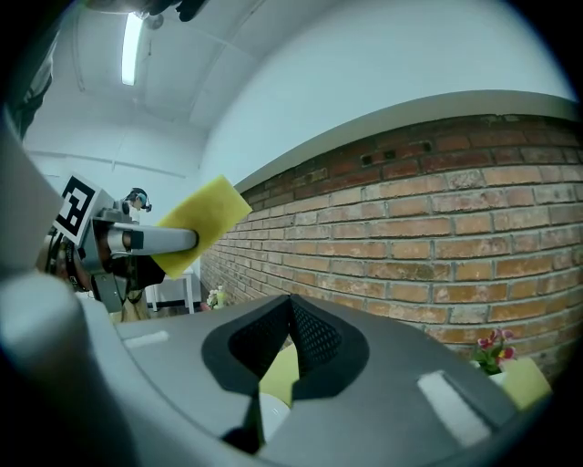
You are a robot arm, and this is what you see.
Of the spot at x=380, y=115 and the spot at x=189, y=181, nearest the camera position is the spot at x=380, y=115.
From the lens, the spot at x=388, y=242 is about 35 centimeters away.
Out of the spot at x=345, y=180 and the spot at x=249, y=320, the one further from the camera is the spot at x=345, y=180.
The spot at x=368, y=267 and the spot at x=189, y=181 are 271 centimeters apart.
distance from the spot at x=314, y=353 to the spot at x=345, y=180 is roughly 50 centimeters
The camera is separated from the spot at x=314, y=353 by 7 centimeters.
